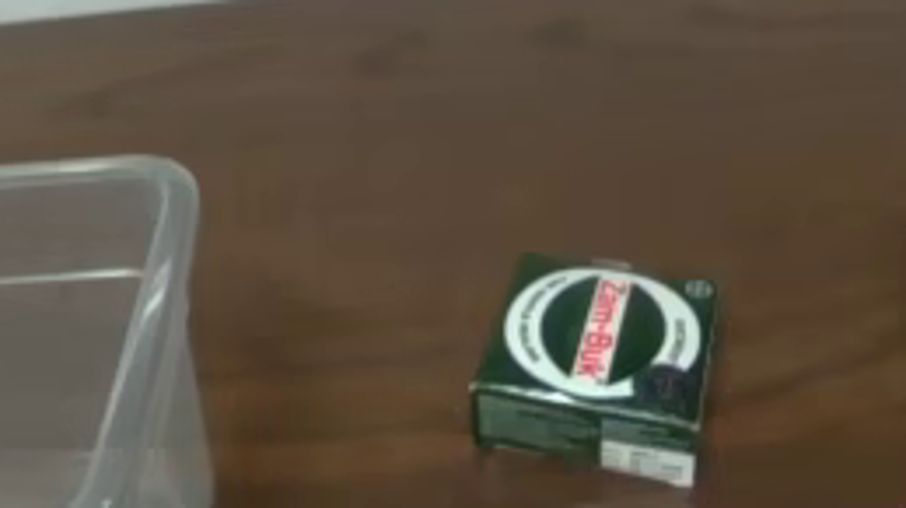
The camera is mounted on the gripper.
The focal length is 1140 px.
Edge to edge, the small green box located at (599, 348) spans 6.0 centimeters.
